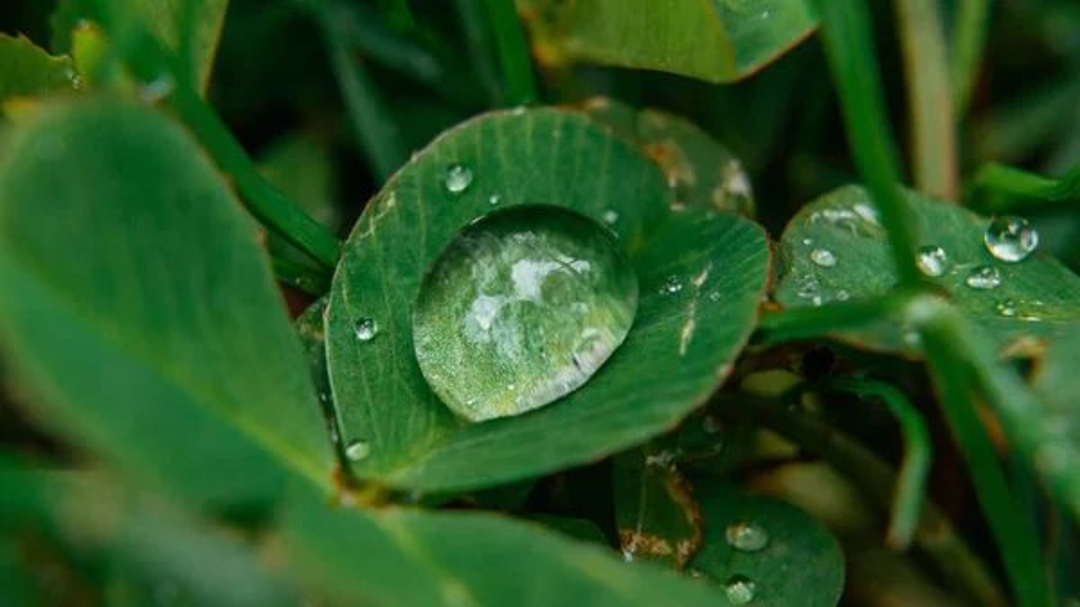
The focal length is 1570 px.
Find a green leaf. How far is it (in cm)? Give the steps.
Location: (616, 388)
Edges: (332, 373), (760, 229)
Size in the image = sqrt((760 - 332)^2 + (373 - 229)^2) = 452 px
True size: about 1.3 cm
Distance = focal length * true size / size in the image = 1570 * 1.3 / 452 = 4.5 cm
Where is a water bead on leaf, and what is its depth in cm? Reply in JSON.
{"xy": [521, 310], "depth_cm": 4.7}
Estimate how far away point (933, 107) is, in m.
0.065
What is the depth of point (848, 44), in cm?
4.3
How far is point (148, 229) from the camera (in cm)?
3.8
